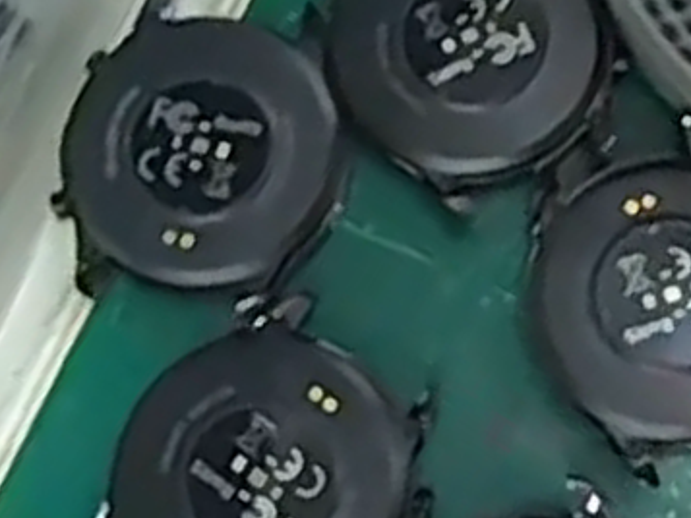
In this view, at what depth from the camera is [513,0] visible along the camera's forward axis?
0.234 meters

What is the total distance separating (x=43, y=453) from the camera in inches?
9.25

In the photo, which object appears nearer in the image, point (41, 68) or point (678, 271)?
point (678, 271)

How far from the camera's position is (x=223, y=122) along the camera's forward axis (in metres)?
0.234

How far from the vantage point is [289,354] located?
0.226m

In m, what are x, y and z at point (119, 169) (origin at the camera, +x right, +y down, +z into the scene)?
(-0.035, -0.014, 0.235)

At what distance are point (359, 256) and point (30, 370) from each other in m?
0.056

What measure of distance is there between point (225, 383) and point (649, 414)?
0.213 ft

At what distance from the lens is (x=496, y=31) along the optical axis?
232 millimetres

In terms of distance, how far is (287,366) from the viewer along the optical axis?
225mm

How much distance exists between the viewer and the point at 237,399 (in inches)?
8.86

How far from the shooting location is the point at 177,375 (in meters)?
0.228

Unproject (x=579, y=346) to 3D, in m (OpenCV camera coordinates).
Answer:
(0.036, 0.014, 0.220)

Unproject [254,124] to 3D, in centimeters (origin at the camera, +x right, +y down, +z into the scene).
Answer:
(-1.4, -2.1, 23.4)

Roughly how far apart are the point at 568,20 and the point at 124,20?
0.073 meters

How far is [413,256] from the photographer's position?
0.779ft

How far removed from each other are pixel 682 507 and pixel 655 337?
1.09 inches

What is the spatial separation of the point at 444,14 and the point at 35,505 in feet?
0.331

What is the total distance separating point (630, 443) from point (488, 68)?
6.4 cm
